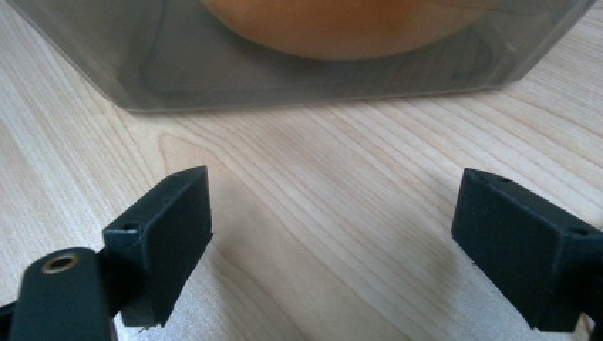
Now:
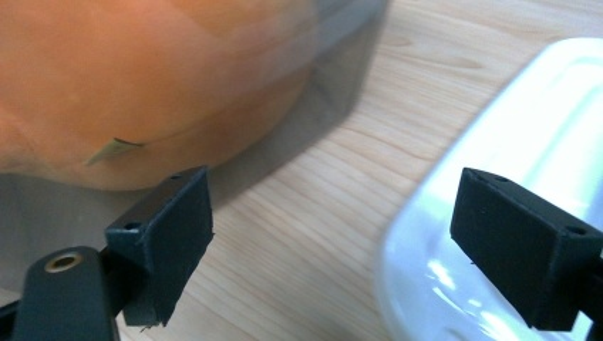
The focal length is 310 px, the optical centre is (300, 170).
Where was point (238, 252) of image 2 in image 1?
[392, 232]
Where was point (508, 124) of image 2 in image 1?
out of view
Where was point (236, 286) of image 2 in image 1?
[392, 274]
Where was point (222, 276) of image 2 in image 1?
[374, 258]
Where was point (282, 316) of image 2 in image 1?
[455, 326]
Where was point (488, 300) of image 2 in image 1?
out of view
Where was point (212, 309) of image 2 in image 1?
[363, 297]
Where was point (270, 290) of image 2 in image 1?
[438, 289]
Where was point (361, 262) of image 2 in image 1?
hidden
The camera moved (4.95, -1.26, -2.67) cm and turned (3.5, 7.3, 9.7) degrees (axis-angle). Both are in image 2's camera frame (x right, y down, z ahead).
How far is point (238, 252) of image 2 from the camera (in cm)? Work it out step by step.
Same point in image 1: (392, 232)
Lens distortion: small
With the camera's turn undone = (392, 232) rotated by (-3.5, -7.3, -9.7) degrees = (362, 237)
Parallax in x = 362 - 238 = 124 px
Pixels from centre = 362 - 300 = 62 px
Depth = (focal length * move right - pixels from centre * move ahead) / parallax = (310 * 4.95 - 62 * (-2.67)) / 124 = (1534.5 - (-165.54)) / 124 = 1700.04 / 124 = 13.7 cm
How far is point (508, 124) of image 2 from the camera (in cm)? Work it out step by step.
Same point in image 1: out of view, so can't triangulate
Estimated depth ~ 17.7 cm
